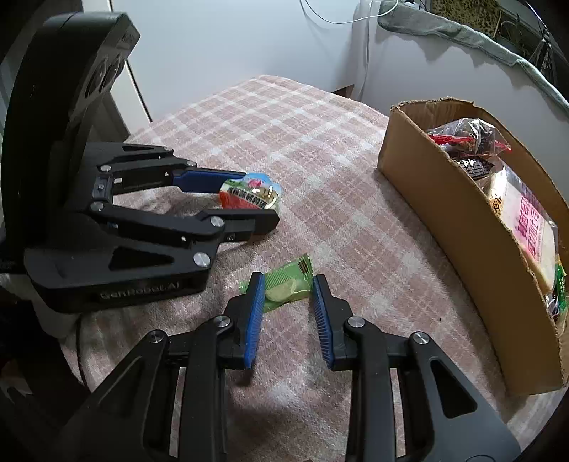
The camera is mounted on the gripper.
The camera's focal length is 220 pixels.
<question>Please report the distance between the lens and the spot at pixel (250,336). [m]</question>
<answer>0.076 m.</answer>
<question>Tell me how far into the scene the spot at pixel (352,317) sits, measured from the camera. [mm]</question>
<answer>80 mm.</answer>
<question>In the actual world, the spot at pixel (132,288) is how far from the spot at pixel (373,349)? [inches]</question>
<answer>3.5 in.</answer>
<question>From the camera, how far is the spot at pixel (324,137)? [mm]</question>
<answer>209 mm.</answer>
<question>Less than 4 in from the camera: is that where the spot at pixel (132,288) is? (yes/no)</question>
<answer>Yes.</answer>
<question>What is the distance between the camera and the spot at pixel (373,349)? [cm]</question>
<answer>6.2 cm.</answer>
